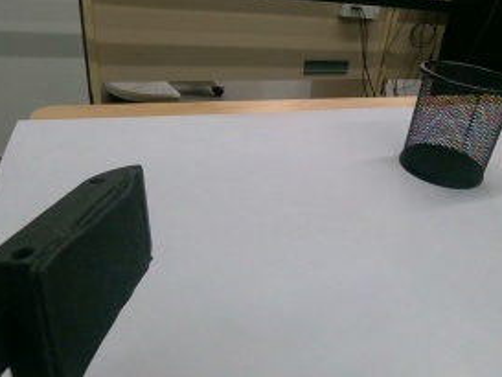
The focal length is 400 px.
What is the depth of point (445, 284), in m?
0.256
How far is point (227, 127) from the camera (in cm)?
43.4
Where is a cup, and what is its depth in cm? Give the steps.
Position in the image: (467, 92)
Edge pixels: (412, 114), (499, 135)
Apparent size = sqrt((499 - 412)^2 + (135 - 114)^2) = 89 px
Physical size: about 7.9 cm
Depth = focal length * physical size / apparent size = 400 * 7.9 / 89 = 35.5 cm
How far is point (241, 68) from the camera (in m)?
1.562
